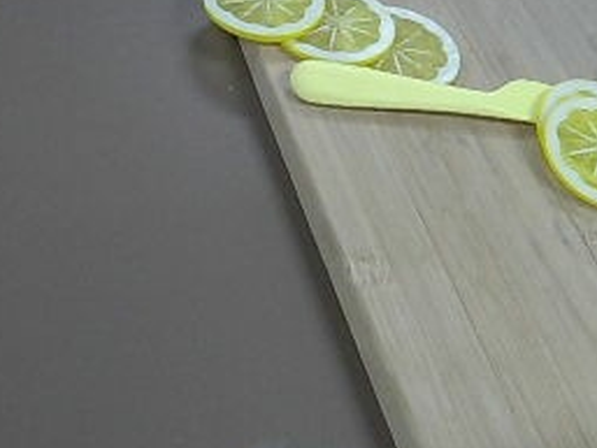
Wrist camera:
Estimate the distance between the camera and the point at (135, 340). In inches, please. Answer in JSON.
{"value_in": 16.0}
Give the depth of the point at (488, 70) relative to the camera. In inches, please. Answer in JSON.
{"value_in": 20.4}
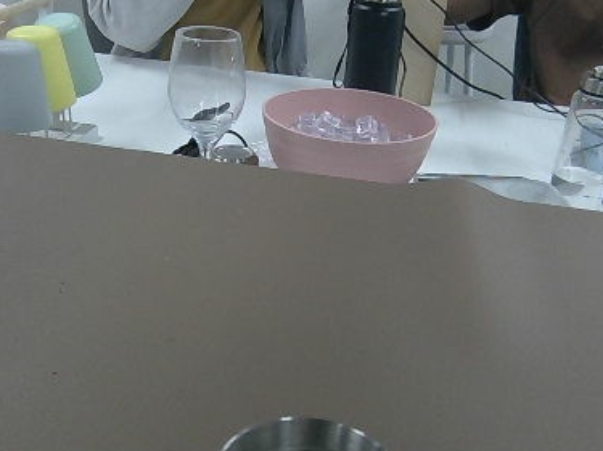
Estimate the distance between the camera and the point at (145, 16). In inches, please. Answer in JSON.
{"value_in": 50.8}
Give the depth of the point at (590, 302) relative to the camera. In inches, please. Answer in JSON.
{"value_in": 19.5}
